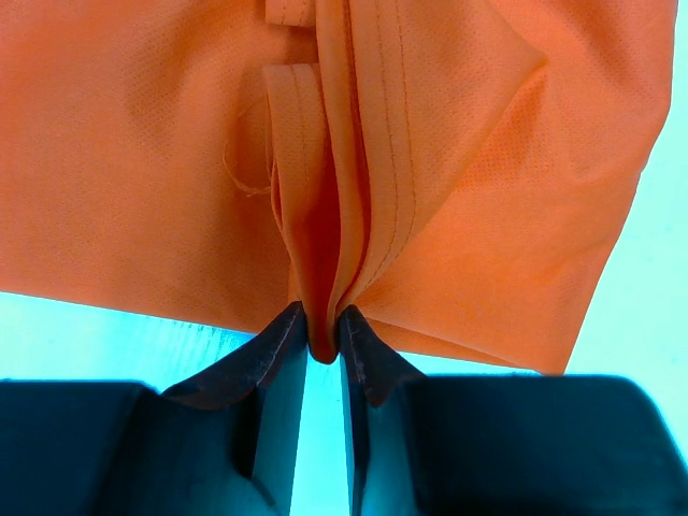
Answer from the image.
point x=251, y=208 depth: 15.6 centimeters
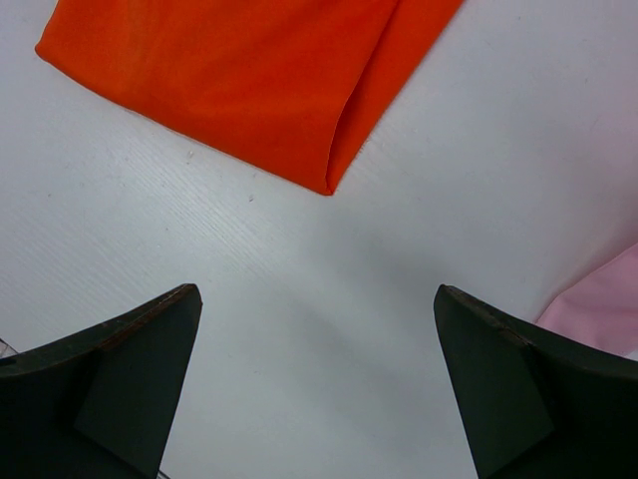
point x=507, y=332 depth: 9.3 centimeters
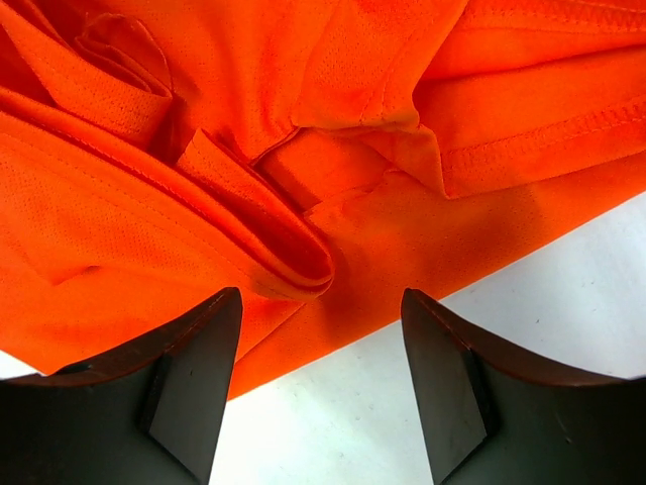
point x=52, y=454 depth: 5.3 centimeters
